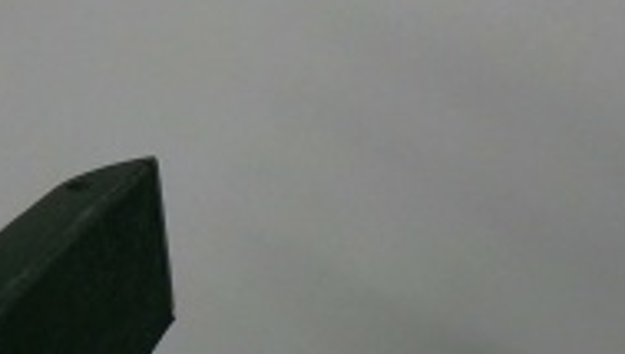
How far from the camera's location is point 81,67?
18.4 cm

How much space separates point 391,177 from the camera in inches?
6.43

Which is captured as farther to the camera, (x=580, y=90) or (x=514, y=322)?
(x=580, y=90)

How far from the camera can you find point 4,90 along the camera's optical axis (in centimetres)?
18.0

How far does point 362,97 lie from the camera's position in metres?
0.176

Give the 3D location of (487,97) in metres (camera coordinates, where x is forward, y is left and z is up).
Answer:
(0.175, -0.044, 0.020)

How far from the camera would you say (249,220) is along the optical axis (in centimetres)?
15.9

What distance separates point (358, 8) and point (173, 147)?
62 millimetres

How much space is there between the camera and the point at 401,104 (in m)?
0.174

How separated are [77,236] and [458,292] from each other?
0.302 feet

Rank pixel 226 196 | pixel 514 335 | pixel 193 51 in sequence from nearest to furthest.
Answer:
pixel 514 335 < pixel 226 196 < pixel 193 51

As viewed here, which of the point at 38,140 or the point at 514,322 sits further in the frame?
the point at 38,140

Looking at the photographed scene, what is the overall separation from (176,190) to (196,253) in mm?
16

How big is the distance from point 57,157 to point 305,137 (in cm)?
5.5

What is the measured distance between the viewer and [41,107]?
177mm

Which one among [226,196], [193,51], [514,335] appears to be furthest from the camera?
[193,51]

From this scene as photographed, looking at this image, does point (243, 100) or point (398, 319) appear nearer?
point (398, 319)

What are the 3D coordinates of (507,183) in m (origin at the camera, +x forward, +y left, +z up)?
(0.162, -0.045, -0.002)

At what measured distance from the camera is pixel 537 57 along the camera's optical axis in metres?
0.182

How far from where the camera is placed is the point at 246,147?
16.9 centimetres

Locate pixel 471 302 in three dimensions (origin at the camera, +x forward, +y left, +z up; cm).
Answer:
(14.7, -3.3, -2.6)

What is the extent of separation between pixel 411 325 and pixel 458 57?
0.241ft

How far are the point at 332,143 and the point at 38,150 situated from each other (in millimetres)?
66
